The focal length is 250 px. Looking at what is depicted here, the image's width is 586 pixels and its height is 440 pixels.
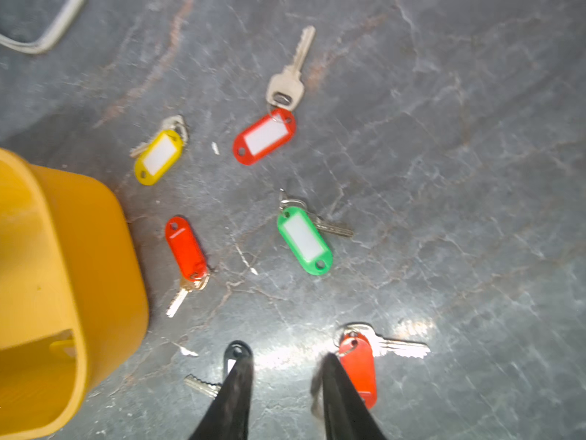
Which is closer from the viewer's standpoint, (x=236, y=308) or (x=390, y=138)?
(x=390, y=138)

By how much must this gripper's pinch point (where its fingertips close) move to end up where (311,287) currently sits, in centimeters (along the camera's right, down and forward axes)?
(1.4, -0.6, 7.9)

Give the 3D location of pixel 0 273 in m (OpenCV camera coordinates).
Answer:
(-0.276, 0.047, 0.226)

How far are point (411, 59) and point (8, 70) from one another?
0.340 meters

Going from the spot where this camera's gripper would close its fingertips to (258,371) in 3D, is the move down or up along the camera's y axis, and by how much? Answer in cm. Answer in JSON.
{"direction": "down", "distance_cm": 5.6}

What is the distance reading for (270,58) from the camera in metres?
0.171

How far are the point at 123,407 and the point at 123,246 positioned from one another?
0.450 ft

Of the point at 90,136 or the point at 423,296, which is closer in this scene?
the point at 423,296

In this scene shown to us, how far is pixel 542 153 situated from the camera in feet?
0.475

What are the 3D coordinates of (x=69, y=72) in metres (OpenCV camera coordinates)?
(-0.190, -0.117, 0.204)

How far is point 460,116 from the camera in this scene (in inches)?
5.97

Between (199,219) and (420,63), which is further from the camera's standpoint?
(199,219)

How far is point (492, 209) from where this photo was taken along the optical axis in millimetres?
151

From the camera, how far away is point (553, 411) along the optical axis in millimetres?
151

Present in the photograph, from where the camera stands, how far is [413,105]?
156 mm

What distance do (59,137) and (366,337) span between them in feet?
0.958

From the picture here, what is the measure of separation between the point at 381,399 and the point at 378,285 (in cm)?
7.3

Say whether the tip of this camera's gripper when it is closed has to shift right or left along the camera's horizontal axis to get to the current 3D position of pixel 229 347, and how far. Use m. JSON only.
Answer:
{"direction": "left", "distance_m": 0.047}

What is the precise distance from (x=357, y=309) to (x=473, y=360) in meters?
0.075

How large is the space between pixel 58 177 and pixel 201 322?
0.132 m

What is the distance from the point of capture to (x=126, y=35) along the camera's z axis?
0.192 meters

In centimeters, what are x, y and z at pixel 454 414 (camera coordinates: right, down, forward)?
(10.4, 11.7, 16.1)

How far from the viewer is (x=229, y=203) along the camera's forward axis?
18.3 cm

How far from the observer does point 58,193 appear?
0.142m

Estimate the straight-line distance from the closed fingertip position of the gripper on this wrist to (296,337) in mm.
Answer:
87
